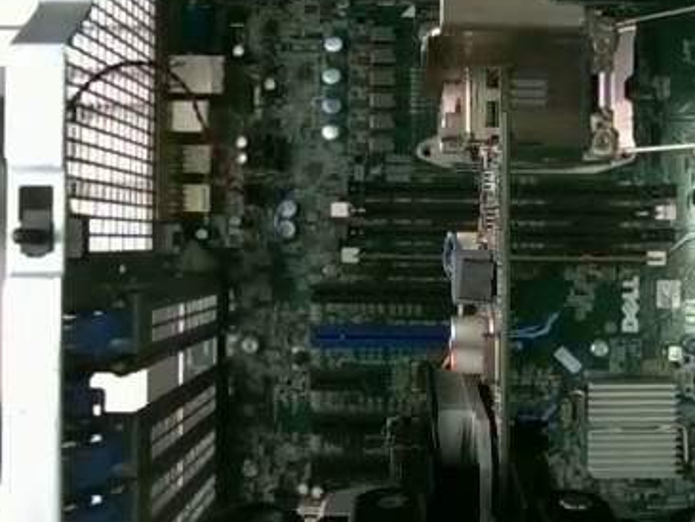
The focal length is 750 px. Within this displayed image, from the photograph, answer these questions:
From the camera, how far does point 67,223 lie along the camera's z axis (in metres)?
0.221

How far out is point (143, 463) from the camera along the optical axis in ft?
0.872

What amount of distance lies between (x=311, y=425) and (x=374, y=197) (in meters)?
0.112

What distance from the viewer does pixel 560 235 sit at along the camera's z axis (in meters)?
0.343

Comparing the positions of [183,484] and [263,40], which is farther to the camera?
[263,40]

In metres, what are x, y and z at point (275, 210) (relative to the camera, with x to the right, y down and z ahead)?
(-0.033, -0.024, 0.360)

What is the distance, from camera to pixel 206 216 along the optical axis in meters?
0.360

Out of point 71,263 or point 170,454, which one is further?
point 170,454

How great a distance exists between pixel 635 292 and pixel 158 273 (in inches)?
8.37

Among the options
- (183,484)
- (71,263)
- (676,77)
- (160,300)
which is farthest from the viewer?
(676,77)

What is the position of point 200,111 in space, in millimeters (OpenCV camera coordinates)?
(-64, -66, 334)

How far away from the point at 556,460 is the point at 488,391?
22.1 centimetres

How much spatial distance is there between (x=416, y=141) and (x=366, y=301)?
79mm

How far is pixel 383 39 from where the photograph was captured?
0.346 metres

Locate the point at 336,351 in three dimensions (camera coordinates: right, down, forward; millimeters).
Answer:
(-5, 42, 359)

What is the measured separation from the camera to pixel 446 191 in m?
0.348

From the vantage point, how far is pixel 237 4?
360mm

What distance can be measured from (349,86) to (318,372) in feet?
0.446

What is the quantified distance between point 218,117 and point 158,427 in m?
0.148

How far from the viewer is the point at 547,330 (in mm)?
346

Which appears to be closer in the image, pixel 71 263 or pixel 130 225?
pixel 71 263

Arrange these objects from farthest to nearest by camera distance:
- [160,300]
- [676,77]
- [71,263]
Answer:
[676,77], [160,300], [71,263]

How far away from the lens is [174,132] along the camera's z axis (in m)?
0.342
